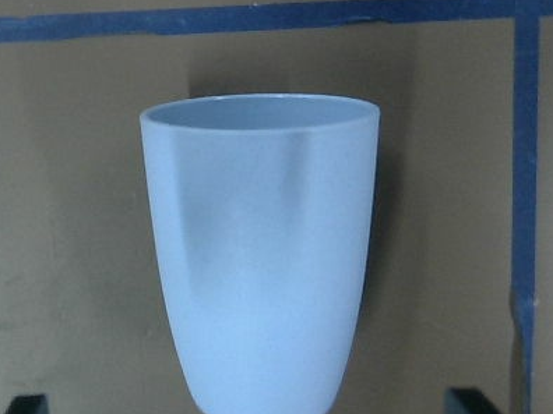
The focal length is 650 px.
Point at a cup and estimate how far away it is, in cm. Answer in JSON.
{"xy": [261, 179], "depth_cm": 18.3}
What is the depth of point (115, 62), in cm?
25.0
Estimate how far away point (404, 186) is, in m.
0.261
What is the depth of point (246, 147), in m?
0.180
